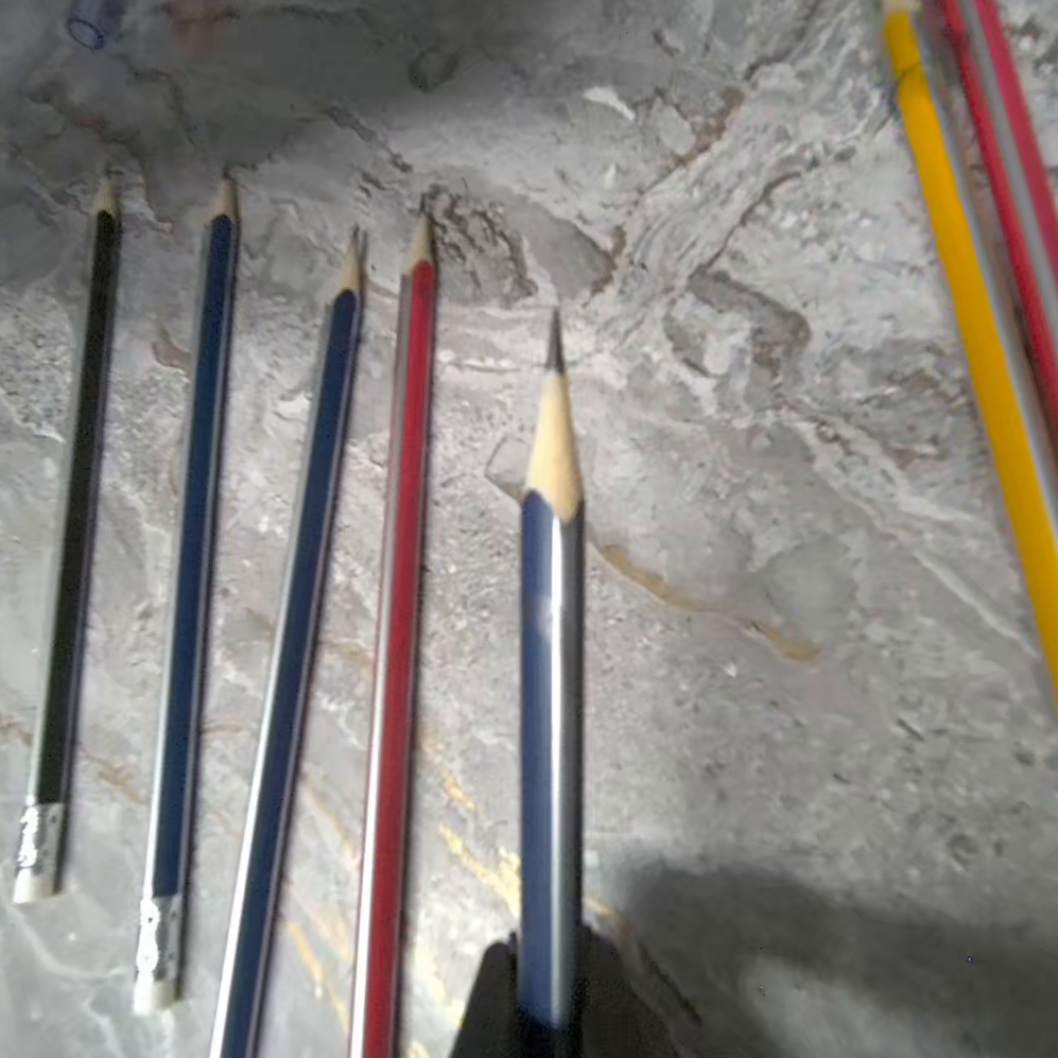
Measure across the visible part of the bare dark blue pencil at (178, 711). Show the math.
Real size ≈ 17.8 cm
Edges: (154, 1009), (222, 185)
Size in the image = √((222 - 154)² + (1009 - 185)²) = 827 px
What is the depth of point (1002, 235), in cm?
11.2
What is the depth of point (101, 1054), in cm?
14.4
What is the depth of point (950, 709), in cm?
10.1
